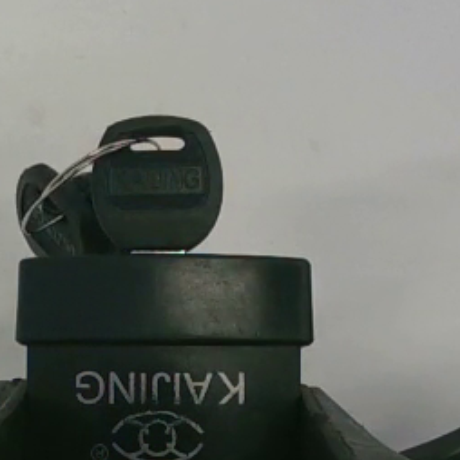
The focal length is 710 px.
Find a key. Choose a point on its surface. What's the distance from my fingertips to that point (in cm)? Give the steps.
Where the fingertips would meet: pixel (165, 393), depth ≈ 15.0 cm
Key: pixel (156, 200), depth ≈ 13.8 cm
Forward = object depth − fingertip depth = 13.8 − 15.0 = -1.2 cm
Right of the fingertips ≈ -0.1 cm
Down from the fingertips ≈ -3.9 cm
Total distance = √(forward² + right² + down²) = √((-1.2)² + (-0.1)² + (-3.9)²) = 4.1 cm
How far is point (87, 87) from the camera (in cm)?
33.2
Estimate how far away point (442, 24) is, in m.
0.457
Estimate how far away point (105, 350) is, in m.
0.129
